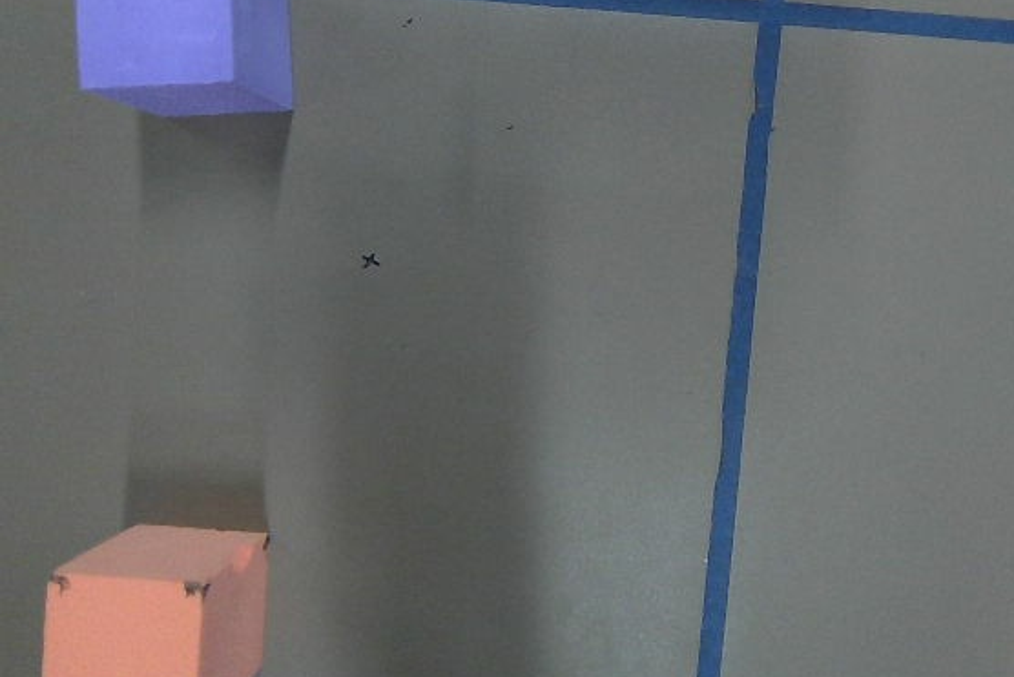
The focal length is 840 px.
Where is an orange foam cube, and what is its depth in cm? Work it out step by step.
Pixel: (157, 619)
Edges: (44, 613), (265, 613)
Size in pixels = 265 - 44 = 221 px
Actual size ~ 8.6 cm
Depth = focal length * actual size / size in pixels = 840 * 8.6 / 221 = 32.7 cm
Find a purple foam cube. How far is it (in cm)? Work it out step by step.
Pixel: (183, 15)
Edges: (75, 25), (288, 16)
Size in pixels = sqrt((288 - 75)**2 + (25 - 16)**2) = 213 px
Actual size ~ 8.1 cm
Depth = focal length * actual size / size in pixels = 840 * 8.1 / 213 = 31.9 cm
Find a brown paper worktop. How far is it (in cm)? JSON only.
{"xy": [949, 373], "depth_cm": 36.8}
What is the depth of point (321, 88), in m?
0.374
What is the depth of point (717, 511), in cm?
36.9
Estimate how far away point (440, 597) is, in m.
0.372
